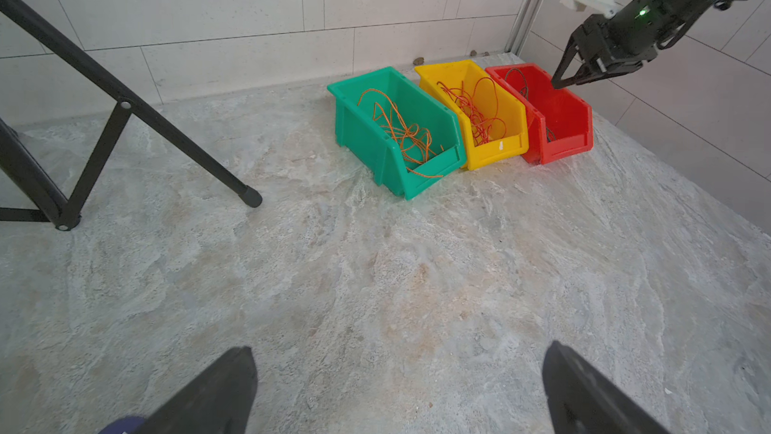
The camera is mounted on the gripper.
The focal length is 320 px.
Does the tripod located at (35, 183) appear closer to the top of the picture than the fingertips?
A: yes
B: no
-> A
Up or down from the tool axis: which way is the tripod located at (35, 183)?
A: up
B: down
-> B
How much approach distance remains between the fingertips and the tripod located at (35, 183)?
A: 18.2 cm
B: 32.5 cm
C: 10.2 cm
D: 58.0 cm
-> A
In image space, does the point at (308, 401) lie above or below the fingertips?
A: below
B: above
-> A
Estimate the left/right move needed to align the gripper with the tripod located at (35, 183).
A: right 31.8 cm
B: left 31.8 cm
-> B
